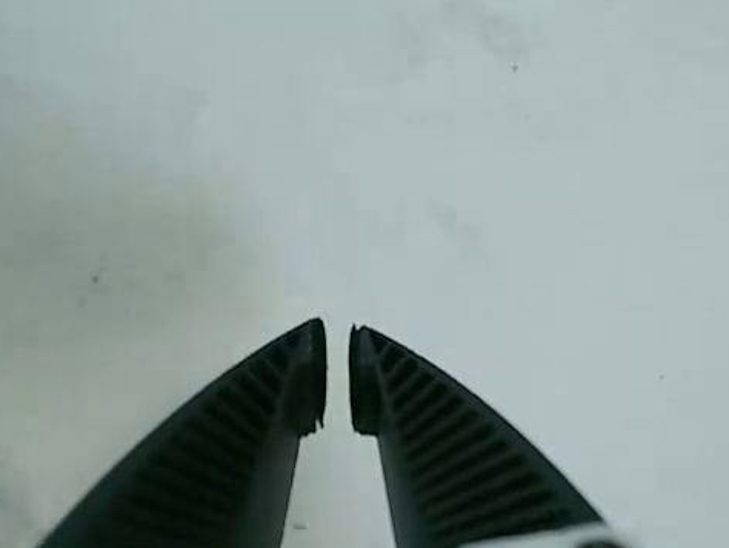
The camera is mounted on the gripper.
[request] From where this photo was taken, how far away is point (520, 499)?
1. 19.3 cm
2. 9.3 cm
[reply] 2
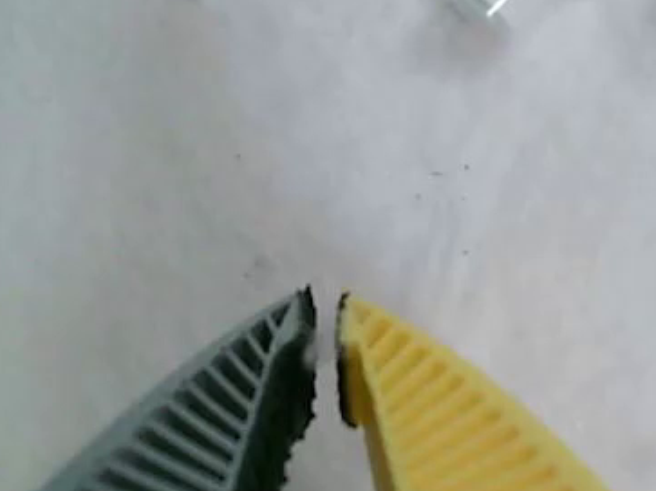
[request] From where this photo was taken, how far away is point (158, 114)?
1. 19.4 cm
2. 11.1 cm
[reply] 1
